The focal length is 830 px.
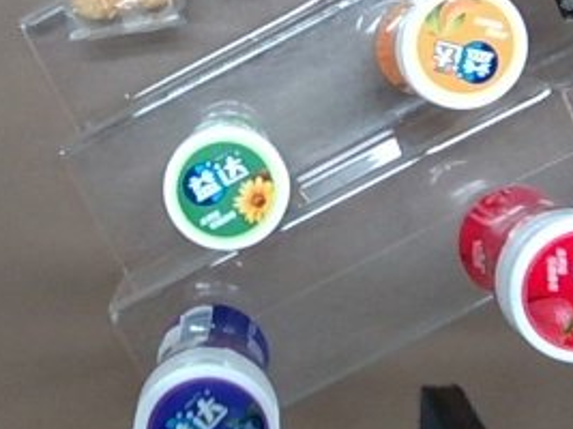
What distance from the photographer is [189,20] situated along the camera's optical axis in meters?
0.51

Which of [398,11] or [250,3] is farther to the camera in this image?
[250,3]

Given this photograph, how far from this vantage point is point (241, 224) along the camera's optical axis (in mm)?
365

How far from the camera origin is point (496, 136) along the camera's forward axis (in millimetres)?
532

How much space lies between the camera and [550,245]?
0.31 metres

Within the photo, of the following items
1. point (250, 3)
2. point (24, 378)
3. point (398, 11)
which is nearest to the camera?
point (398, 11)

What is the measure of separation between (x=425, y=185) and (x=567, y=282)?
0.23 metres

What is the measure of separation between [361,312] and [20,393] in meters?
0.23

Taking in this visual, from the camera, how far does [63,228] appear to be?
0.53m

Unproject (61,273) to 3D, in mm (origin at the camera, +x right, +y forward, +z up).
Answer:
(-147, 539, -38)

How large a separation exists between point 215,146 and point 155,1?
5.45 inches

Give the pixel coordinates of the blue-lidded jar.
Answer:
(209, 419)

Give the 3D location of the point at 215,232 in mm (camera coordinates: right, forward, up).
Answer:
(-31, 365, -7)

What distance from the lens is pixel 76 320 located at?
0.55 m

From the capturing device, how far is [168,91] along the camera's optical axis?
0.52 meters

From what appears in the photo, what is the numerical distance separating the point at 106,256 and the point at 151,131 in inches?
3.40

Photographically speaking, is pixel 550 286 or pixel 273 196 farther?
pixel 273 196

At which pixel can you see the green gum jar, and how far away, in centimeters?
[228,185], 36.1 centimeters

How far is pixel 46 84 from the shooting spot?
51.7cm
